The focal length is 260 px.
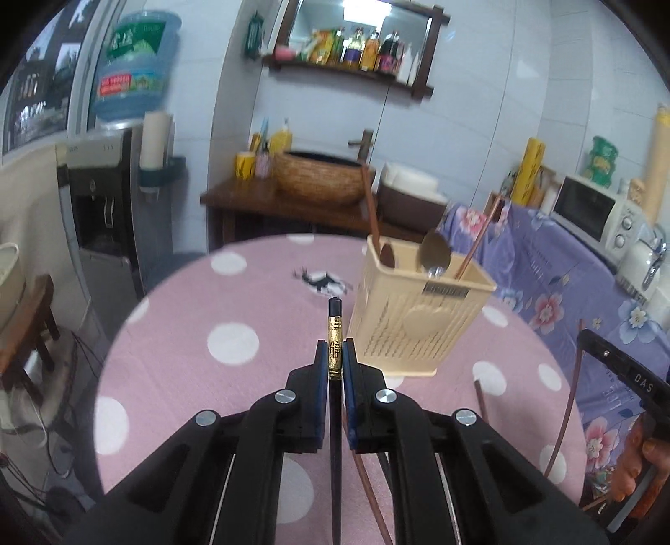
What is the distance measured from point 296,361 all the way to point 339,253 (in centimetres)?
31.8

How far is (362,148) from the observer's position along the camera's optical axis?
1.016 meters

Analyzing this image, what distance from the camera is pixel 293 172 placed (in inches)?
30.27

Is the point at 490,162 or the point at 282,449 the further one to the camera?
the point at 490,162

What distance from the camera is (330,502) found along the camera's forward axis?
6.63 inches

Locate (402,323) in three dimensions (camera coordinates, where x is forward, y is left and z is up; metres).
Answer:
(0.258, -0.069, -0.044)

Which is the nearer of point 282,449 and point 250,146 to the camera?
point 282,449

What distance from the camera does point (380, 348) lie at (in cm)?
28.3

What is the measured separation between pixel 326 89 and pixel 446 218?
782 millimetres

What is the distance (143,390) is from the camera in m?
0.210

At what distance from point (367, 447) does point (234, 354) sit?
0.878 ft

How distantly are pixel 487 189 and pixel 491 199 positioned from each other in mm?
59

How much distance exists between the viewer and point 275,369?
0.289 metres

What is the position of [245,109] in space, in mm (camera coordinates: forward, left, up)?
(876, 390, 742)

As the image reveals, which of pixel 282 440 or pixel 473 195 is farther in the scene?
pixel 473 195

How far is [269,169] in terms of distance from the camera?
101.0 cm

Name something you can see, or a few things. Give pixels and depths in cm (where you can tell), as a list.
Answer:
- pink dotted table (260,293): 40.1 cm
- water dispenser (104,201)
- cream perforated utensil basket (414,318): 25.4 cm
- wooden sideboard (260,201): 76.9 cm
- metal spoon (435,251): 27.2 cm
- woven basket (322,176): 75.6 cm

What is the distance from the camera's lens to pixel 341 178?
76.9 cm
